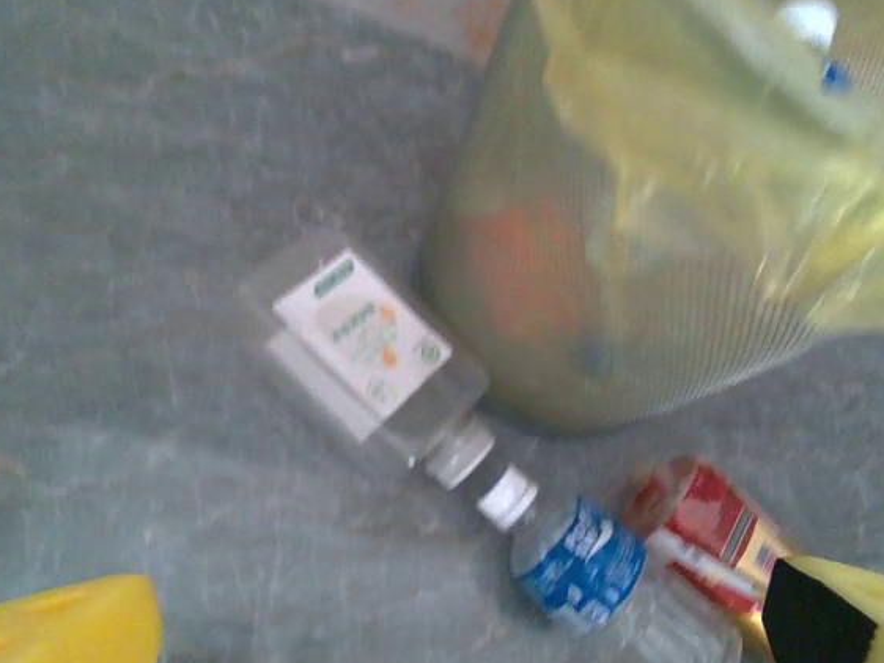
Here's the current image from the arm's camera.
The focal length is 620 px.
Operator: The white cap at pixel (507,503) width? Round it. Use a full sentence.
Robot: The true width of the white cap at pixel (507,503) is 3cm.
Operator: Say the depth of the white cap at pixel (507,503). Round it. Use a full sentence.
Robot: Measured from the camera, the white cap at pixel (507,503) is 34cm away.
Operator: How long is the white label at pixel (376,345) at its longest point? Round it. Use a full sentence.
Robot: Taking its longest dimension, the white label at pixel (376,345) measures about 9cm.
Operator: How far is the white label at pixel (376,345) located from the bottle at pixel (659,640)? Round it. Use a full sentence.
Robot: The distance separating the white label at pixel (376,345) and the bottle at pixel (659,640) is roughly 22cm.
